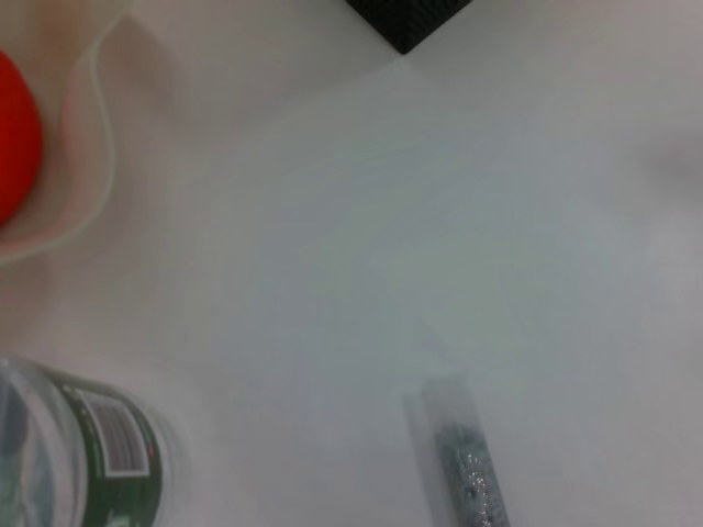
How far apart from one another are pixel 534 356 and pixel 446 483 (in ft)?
0.161

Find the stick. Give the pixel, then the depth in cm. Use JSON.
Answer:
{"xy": [467, 467], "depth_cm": 19.9}

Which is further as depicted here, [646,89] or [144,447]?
[646,89]

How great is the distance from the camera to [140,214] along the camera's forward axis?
0.233 m

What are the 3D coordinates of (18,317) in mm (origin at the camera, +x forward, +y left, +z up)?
(223, 107, -17)

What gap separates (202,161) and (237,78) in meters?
0.035

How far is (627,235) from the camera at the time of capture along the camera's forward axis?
22.6 centimetres

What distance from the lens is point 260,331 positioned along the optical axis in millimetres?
219

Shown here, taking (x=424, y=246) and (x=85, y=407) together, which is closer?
(x=85, y=407)

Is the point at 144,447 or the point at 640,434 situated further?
the point at 640,434

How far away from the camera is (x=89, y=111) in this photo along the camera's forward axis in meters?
0.237

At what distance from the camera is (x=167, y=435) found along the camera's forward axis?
206mm

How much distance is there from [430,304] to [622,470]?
0.076 meters

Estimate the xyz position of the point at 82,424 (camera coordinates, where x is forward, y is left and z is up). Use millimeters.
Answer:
(140, 54, -33)

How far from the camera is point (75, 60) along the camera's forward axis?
9.55 inches

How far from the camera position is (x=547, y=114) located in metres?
0.240

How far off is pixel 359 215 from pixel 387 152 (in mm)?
26

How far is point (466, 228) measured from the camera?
22.8 cm
